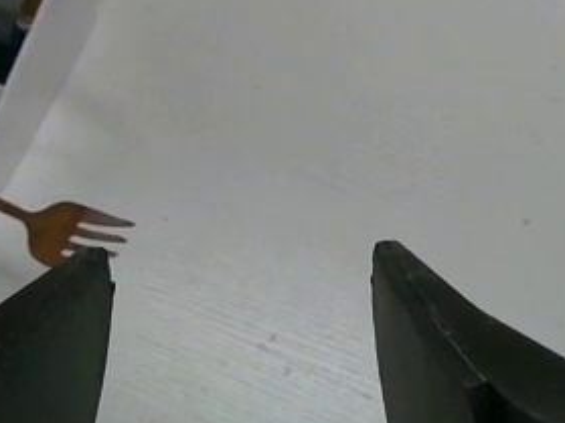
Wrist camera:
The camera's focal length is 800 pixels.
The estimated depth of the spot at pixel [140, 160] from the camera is 424 millimeters.
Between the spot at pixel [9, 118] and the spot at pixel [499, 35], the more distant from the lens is the spot at pixel [499, 35].
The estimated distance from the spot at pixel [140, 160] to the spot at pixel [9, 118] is 88 millimeters.
